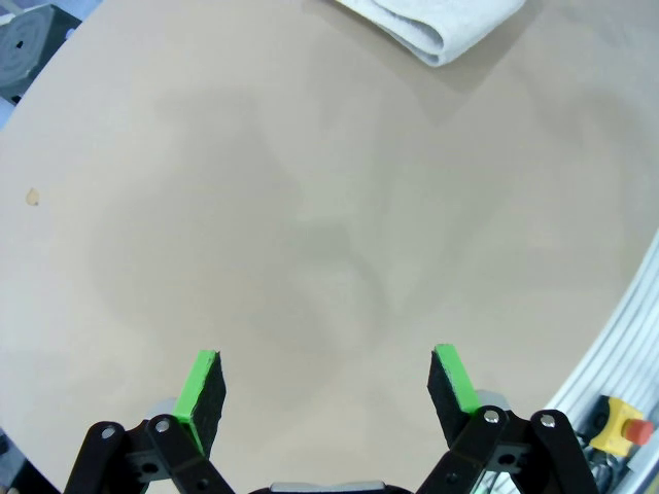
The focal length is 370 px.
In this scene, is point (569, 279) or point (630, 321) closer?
point (569, 279)

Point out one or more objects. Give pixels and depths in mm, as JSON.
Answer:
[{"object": "red-buttoned yellow box", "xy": [619, 428], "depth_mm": 375}]

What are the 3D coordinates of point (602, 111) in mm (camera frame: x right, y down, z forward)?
(279, -144, 287)

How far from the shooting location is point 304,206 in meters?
0.28

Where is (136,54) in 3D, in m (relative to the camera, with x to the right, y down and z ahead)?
(-0.171, -0.178, 0.271)

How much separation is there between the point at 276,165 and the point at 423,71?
0.15 metres

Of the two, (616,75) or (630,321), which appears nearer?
(616,75)

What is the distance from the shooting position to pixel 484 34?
274 millimetres

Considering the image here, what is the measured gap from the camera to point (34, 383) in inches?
10.81

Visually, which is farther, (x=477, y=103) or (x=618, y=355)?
(x=618, y=355)

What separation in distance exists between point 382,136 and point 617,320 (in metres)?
0.46

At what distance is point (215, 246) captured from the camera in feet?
0.91

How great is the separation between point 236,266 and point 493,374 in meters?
0.23

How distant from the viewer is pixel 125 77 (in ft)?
0.89

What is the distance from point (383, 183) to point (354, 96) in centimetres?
7.4

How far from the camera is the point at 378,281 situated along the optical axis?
0.28 meters

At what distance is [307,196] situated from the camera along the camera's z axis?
0.917ft

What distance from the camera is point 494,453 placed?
0.268 ft
